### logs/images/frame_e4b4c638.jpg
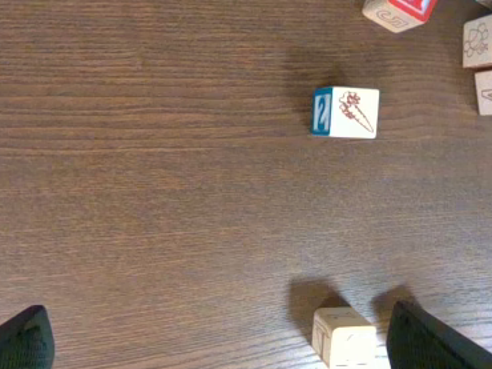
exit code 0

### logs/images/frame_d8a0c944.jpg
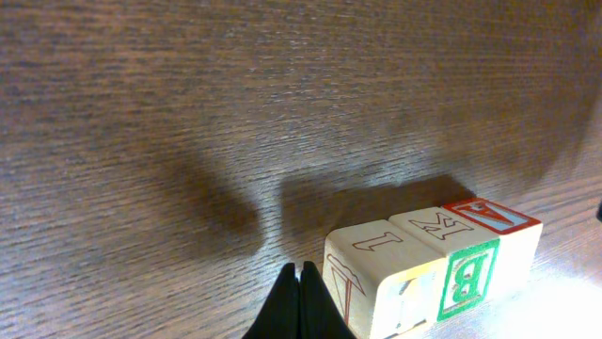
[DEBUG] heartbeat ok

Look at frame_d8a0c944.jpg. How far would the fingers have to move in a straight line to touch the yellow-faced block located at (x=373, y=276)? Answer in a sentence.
Distance is 2.3 cm.
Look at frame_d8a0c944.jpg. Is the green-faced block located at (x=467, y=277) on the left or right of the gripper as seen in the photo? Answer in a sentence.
Pretty sure it's right.
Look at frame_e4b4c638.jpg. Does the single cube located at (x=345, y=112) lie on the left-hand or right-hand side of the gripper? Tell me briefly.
Looks like right.
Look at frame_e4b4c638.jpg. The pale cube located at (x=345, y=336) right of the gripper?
yes
